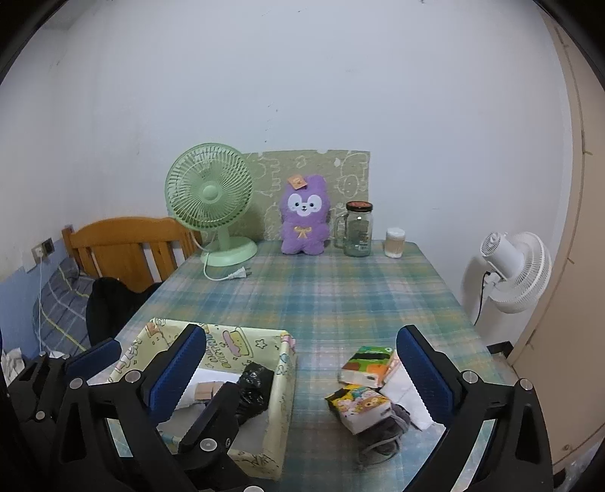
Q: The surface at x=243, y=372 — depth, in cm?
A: 25.6 centimeters or so.
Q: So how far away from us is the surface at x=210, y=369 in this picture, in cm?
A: The camera is 28.9 centimeters from the surface at x=210, y=369.
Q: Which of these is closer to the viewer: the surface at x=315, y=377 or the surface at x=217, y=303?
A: The surface at x=315, y=377 is nearer the lens.
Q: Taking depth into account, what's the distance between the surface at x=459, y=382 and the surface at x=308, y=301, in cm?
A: Estimated: 40.1 centimeters.
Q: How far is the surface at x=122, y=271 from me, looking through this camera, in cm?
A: Estimated at 83.5 centimeters.
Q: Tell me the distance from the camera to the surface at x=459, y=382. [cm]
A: It's about 6.2 centimeters away.
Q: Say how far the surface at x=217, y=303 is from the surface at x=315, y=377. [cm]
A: 26.3 centimeters or so.
